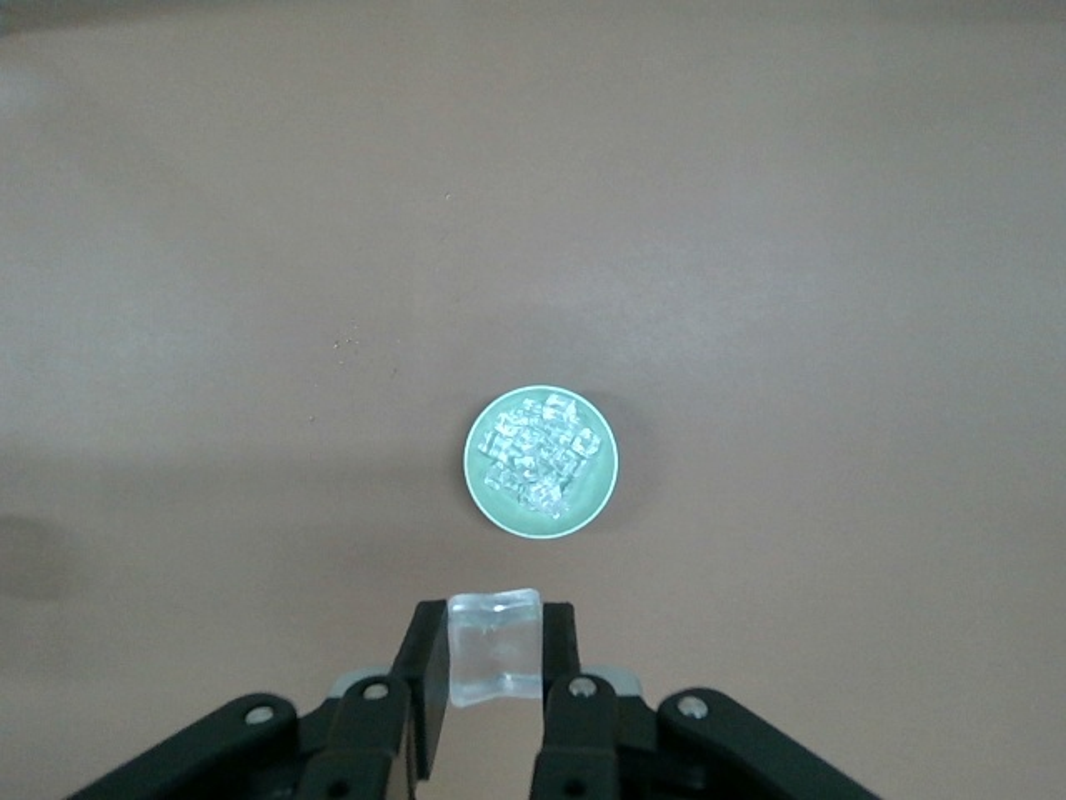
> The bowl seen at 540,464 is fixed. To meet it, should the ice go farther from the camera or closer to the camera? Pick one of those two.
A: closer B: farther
B
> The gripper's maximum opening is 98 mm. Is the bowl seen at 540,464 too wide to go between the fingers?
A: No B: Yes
B
